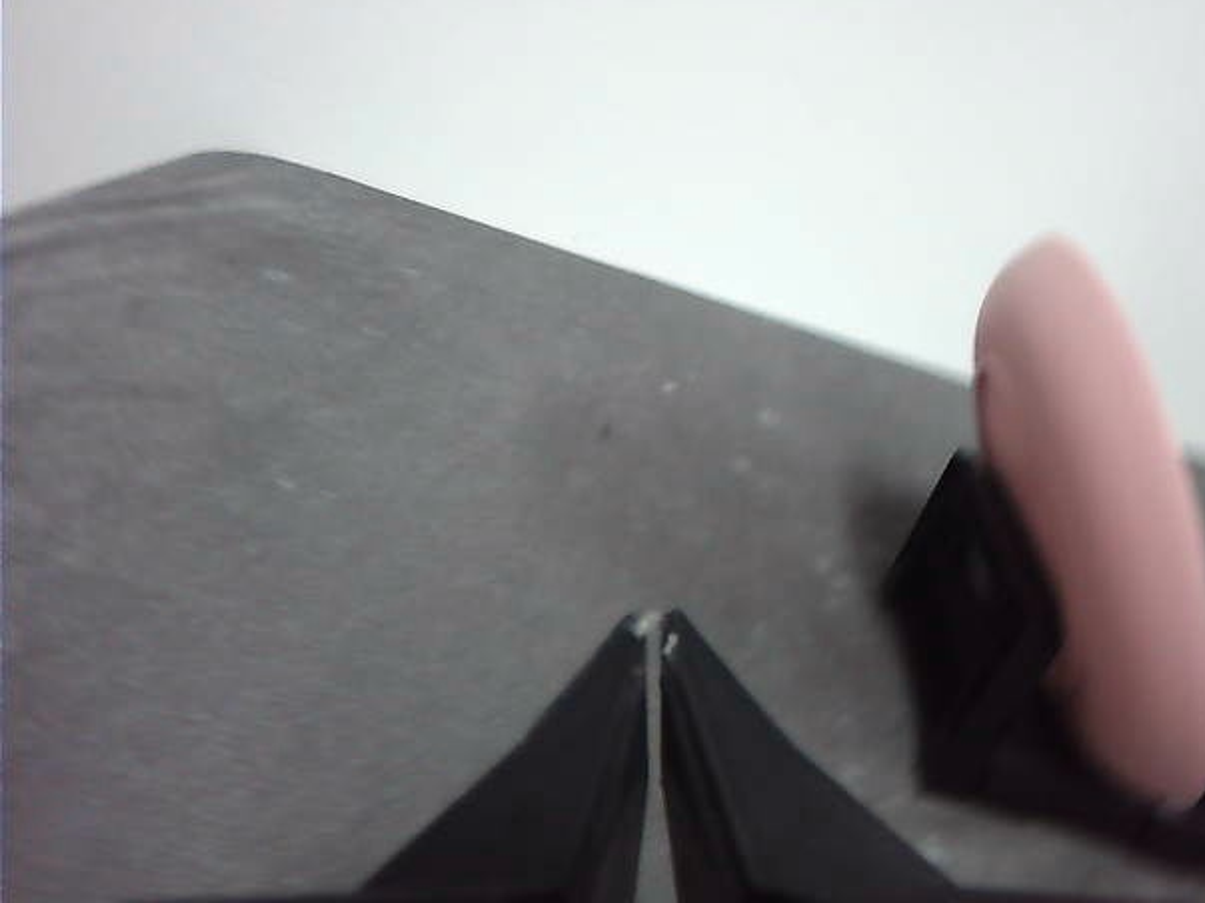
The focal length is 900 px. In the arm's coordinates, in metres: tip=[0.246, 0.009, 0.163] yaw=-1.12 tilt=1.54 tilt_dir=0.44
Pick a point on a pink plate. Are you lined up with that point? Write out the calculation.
Pink plate: pixel (1098, 524)
Where the gripper would land, going straight down: below the picture
Gap right in the picture ≈ 0.133 m
Gap up in the picture ≈ 0.124 m
Picture right, in the arm's axes = (cos(yaw), sin(yaw)) = (cos(-1.12), sin(-1.12)) = (0.436, -0.900)
Picture up, in the arm's axes = (-sin(yaw), cos(yaw)) = (0.900, 0.436)
Move = gap right × picture right + gap up × picture up = 0.133 × (0.436, -0.900) + 0.124 × (0.900, 0.436) = (0.170, -0.066) m
Target = tip + move = (0.246, 0.009) + (0.170, -0.066) = (0.416, -0.057) m
Length of the move = √(0.170² + (-0.066)²) = 0.182 m
Lined up (within 0.02 m)? 0.182 ≥ 0.02, so no
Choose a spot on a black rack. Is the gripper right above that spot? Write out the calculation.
Black rack: pixel (980, 644)
Where the gripper would land, going straight down: below the picture
Gap right in the picture ≈ 0.149 m
Gap up in the picture ≈ 0.170 m
Picture right, in the arm's axes = (cos(yaw), sin(yaw)) = (cos(-1.12), sin(-1.12)) = (0.436, -0.900)
Picture up, in the arm's axes = (-sin(yaw), cos(yaw)) = (0.900, 0.436)
Move = gap right × picture right + gap up × picture up = 0.149 × (0.436, -0.900) + 0.170 × (0.900, 0.436) = (0.218, -0.060) m
Target = tip + move = (0.246, 0.009) + (0.218, -0.060) = (0.464, -0.051) m
Length of the move = √(0.218² + (-0.060)²) = 0.226 m
Lined up (within 0.02 m)? 0.226 ≥ 0.02, so no
